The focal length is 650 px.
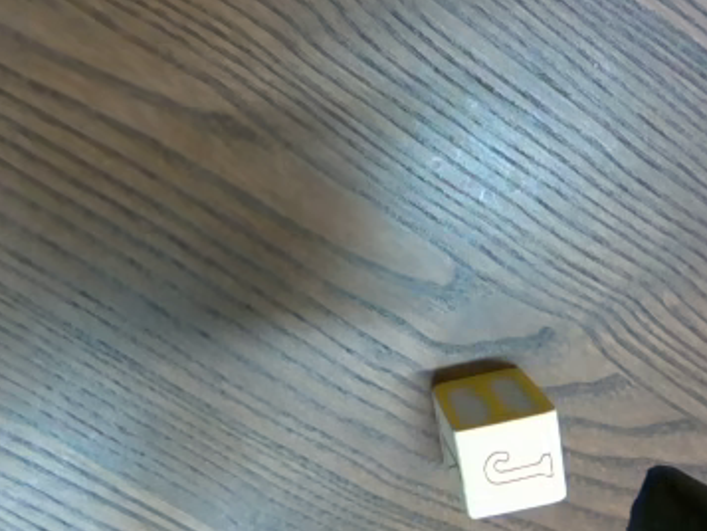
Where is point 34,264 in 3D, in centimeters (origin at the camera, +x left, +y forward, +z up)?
(9.7, 18.7, 0.0)

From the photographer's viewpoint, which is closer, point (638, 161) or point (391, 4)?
point (391, 4)

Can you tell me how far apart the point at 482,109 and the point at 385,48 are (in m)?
0.033

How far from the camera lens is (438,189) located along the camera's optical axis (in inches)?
7.68

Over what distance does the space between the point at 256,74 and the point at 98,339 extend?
0.095 metres

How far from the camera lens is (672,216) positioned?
0.206 metres

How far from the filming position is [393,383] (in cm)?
21.1

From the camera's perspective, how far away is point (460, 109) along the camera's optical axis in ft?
0.623

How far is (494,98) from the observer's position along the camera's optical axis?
19.0 cm

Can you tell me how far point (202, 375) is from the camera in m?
0.202

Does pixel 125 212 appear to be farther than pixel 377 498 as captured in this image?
No

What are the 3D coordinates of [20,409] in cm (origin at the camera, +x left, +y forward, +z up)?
(10.8, 19.8, -4.7)

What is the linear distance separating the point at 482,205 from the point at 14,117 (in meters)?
0.139

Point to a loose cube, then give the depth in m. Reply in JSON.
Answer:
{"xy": [504, 446], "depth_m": 0.186}

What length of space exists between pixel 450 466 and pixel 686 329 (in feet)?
0.288

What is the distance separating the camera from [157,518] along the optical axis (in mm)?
215

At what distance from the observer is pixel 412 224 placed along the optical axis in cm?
19.7

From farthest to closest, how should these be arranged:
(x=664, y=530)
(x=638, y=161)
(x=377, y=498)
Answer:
(x=377, y=498) → (x=638, y=161) → (x=664, y=530)
